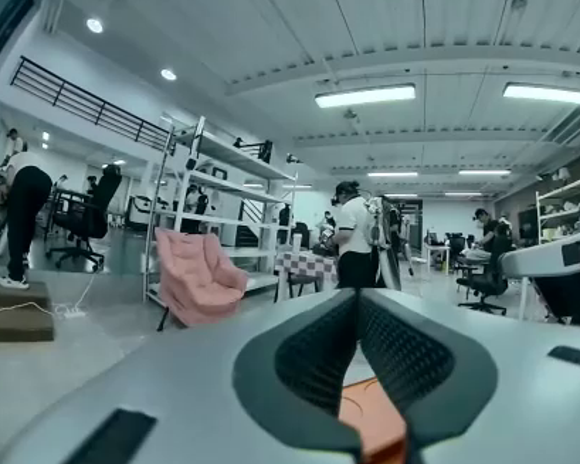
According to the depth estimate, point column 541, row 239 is 2.42 m from the camera.
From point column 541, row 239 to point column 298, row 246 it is 4.68 m.
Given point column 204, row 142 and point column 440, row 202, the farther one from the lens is point column 440, row 202.
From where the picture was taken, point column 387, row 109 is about 2.61 m away.
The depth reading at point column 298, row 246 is 2.18 m.
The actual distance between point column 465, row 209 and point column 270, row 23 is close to 5.48 m.
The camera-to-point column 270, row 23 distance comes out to 1.54 m.
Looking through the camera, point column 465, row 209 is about 4.09 m away.
